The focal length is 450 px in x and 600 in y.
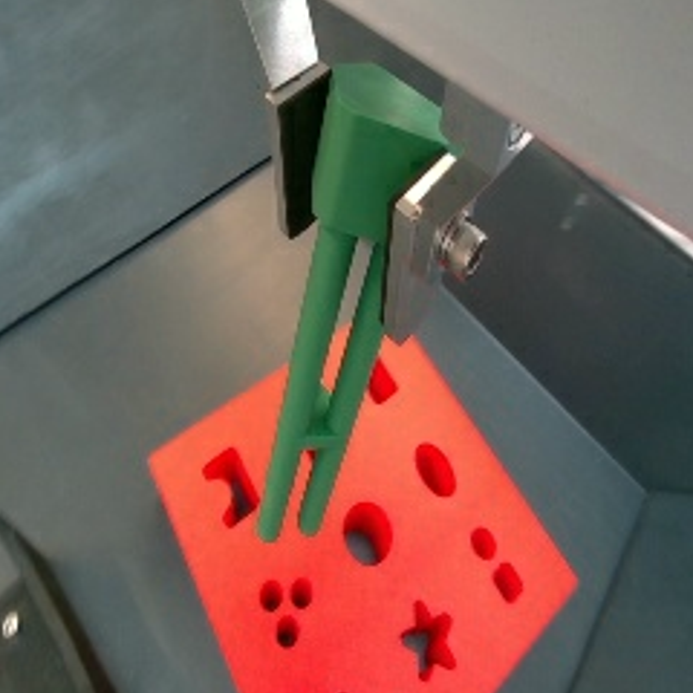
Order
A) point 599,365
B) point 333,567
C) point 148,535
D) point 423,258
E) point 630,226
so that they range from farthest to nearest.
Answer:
1. point 599,365
2. point 630,226
3. point 148,535
4. point 333,567
5. point 423,258

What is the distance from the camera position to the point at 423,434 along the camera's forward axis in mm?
368

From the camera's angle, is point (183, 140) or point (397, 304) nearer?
point (397, 304)

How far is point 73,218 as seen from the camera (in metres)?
0.427

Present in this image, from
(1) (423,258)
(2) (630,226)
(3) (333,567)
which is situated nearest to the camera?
(1) (423,258)

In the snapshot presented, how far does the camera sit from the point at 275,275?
1.572ft

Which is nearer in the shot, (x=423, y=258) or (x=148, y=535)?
(x=423, y=258)

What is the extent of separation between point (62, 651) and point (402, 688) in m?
0.207

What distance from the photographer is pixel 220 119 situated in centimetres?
51.5

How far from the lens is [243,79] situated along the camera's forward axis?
53.0 cm

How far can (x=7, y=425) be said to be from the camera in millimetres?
365

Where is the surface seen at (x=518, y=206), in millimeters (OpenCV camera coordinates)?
(164, -101, 434)

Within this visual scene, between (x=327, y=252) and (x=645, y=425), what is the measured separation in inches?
15.94

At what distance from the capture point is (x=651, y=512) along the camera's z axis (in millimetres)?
417

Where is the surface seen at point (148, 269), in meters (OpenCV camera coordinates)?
(-0.204, -0.059, 0.457)

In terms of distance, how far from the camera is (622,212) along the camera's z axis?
1.255ft

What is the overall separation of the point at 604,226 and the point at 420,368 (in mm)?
184

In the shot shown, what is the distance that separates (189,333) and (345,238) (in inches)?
13.18

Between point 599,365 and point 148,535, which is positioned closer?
point 148,535

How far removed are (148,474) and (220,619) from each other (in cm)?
12.8

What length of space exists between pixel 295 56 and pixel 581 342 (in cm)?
39.4

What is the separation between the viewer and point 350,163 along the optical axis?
12.0 cm

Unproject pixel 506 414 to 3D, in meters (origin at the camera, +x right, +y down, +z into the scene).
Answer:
(0.158, 0.050, 0.449)
